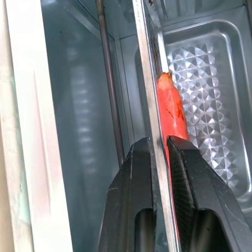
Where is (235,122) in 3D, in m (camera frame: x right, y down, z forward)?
(0.169, -0.005, 0.310)

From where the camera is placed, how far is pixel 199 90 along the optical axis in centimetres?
31.8

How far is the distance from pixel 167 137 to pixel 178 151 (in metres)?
0.019

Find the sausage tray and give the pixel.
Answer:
[153, 78]

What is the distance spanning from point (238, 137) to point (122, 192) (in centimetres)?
30.0

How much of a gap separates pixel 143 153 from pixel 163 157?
1.8cm

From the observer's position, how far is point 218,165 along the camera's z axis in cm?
30.9

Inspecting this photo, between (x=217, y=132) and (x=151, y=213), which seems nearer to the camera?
(x=151, y=213)

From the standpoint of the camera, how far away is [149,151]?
7.9 centimetres

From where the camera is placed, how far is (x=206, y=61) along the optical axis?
1.037 feet

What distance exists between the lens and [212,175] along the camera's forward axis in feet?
0.221

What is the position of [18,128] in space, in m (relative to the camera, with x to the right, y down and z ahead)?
(-0.049, 0.001, 0.096)

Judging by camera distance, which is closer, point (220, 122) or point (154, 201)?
point (154, 201)

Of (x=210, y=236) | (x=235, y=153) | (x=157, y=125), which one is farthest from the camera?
(x=235, y=153)

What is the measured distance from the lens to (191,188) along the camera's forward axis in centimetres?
6.3

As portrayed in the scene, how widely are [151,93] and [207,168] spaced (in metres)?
0.045

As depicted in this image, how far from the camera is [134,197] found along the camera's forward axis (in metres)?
0.061

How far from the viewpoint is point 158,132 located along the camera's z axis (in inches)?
3.67
